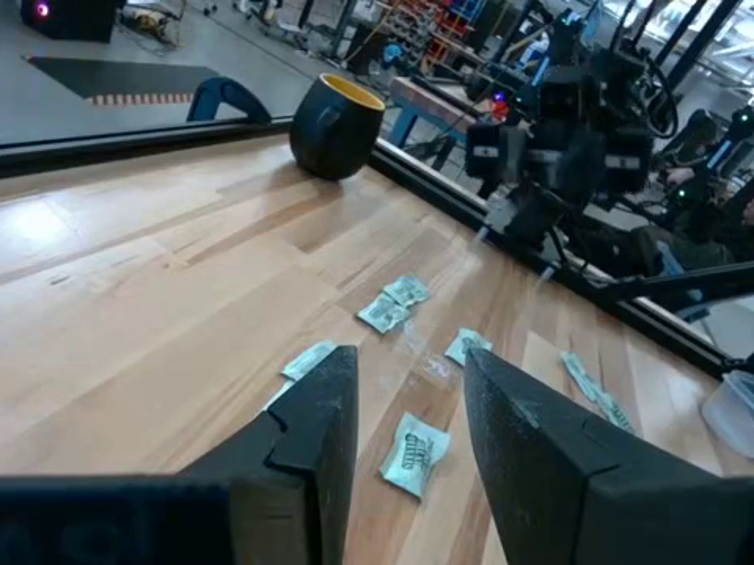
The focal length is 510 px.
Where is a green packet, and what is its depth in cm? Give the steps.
Location: (421, 441)
Edges: (393, 444), (433, 465)
Size in pixels = √((433 - 393)² + (465 - 444)²) = 45 px
True size ≈ 2.9 cm
Depth = focal length · true size / size in pixels = 510 · 2.9 / 45 = 32.9 cm
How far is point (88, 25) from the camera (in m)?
2.847
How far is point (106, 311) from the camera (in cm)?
30.5
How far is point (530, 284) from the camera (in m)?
0.666
